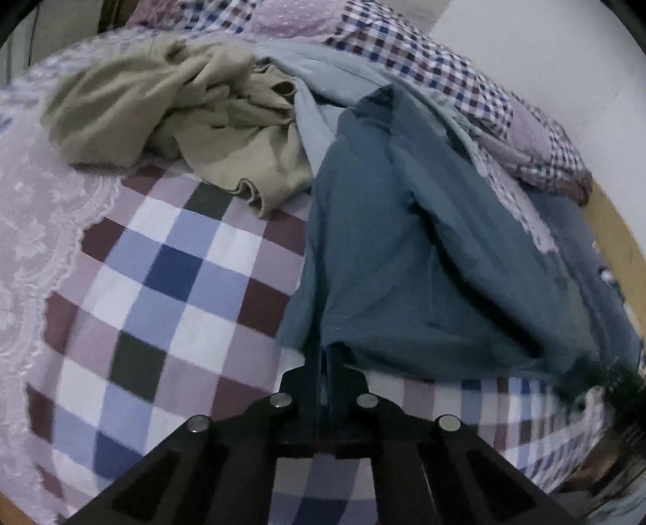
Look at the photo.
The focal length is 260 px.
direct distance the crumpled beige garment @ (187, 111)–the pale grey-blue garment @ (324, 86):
223 mm
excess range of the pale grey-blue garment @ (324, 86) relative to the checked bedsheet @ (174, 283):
184 mm
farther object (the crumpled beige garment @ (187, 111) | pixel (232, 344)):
The crumpled beige garment @ (187, 111)
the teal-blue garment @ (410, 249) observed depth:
164 mm
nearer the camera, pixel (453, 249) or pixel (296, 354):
Pixel (296, 354)
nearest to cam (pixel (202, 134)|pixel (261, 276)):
Pixel (261, 276)
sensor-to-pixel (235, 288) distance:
122 mm
